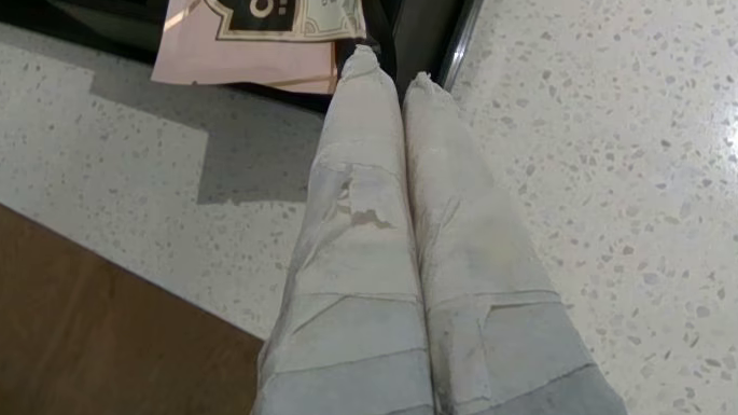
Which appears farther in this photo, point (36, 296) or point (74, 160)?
point (36, 296)

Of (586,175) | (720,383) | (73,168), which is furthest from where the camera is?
(73,168)

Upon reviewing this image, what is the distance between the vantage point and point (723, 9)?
0.256 meters

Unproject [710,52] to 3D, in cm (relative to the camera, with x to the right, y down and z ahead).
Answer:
(12.5, -5.7, 25.5)

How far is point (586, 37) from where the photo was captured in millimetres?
271

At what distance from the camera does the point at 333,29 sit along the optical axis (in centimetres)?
22.3

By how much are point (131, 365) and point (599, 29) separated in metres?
1.268

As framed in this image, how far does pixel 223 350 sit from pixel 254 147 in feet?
3.432

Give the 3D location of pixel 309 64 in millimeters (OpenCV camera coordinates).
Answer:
(-21, -48, 228)

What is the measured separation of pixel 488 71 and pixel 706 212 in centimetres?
9.6

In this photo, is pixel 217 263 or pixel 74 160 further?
pixel 74 160

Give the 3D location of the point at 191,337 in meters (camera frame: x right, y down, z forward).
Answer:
(-0.341, 0.246, 1.314)

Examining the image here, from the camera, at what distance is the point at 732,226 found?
0.242 meters

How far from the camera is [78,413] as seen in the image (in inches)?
53.88

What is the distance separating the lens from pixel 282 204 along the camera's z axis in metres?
0.298

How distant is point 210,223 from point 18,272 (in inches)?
54.06

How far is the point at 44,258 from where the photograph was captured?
1464mm

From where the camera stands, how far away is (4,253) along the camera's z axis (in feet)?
4.936

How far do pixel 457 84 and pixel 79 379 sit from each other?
1.319m

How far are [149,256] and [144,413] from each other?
1.117 m

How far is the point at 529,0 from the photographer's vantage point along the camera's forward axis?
28.1cm

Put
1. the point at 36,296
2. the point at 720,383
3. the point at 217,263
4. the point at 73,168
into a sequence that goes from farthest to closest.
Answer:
the point at 36,296 > the point at 73,168 > the point at 217,263 > the point at 720,383

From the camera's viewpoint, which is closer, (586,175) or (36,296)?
(586,175)
